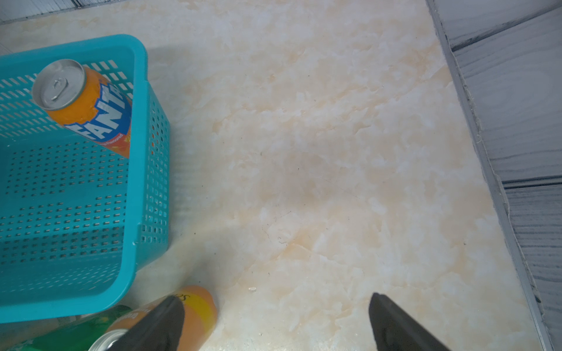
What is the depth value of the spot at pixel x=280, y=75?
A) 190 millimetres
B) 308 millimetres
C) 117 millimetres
B
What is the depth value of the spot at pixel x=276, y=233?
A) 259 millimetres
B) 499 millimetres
A
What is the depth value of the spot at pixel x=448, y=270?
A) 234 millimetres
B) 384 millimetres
A
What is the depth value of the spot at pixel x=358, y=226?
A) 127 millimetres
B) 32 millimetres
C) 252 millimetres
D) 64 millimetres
C
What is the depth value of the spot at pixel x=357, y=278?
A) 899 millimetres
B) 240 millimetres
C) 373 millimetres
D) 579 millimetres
B
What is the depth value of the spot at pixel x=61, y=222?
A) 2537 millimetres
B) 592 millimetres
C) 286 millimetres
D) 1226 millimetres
C
